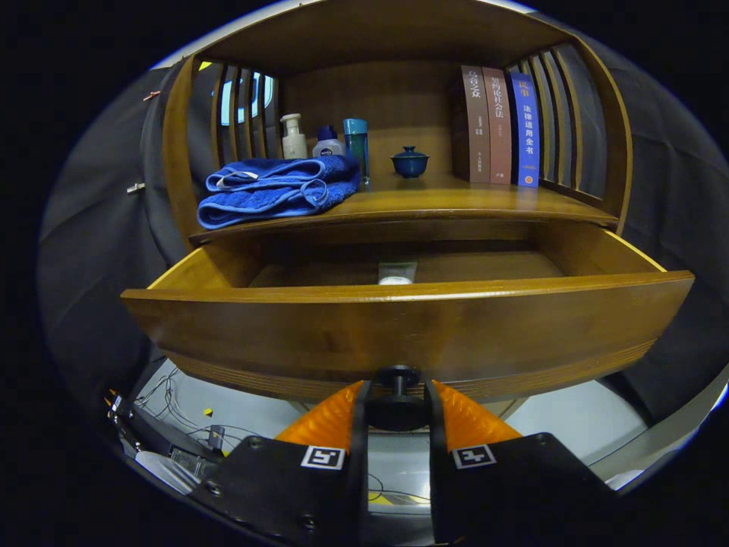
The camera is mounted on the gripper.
Question: From the camera, how far is the wooden countertop located at (440, 201)? I need it in cm. Round it.
Answer: Roughly 24 centimetres from the viewpoint.

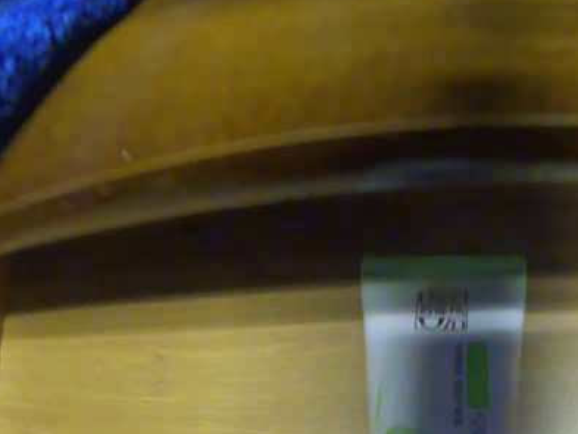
Question: From the camera, how far is pixel (447, 364)? I need it in cm. Round it.
Answer: Roughly 11 centimetres from the viewpoint.

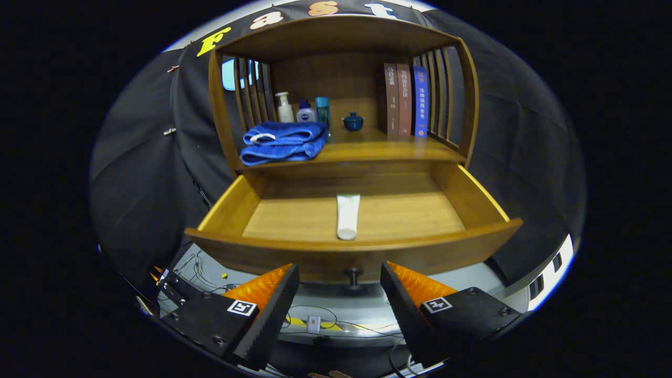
Question: From the camera, how far is the drawer located at (273, 251)? I need it in cm. Round it.
Answer: Roughly 17 centimetres from the viewpoint.

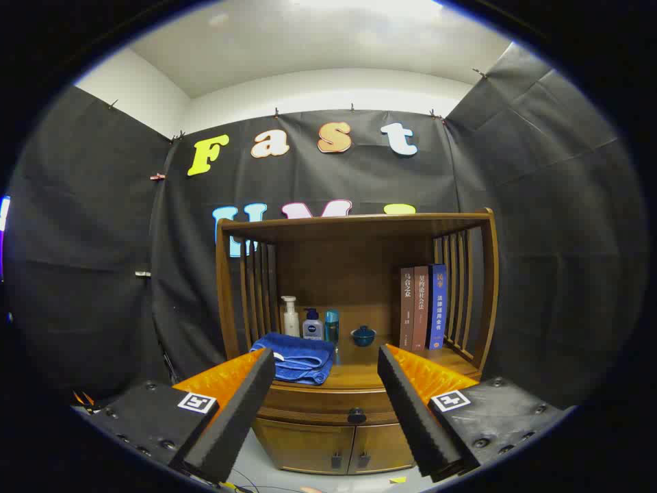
Question: From the camera, how far is the towel located at (296, 357)? I need it in cm. Round it.
Answer: Roughly 42 centimetres from the viewpoint.

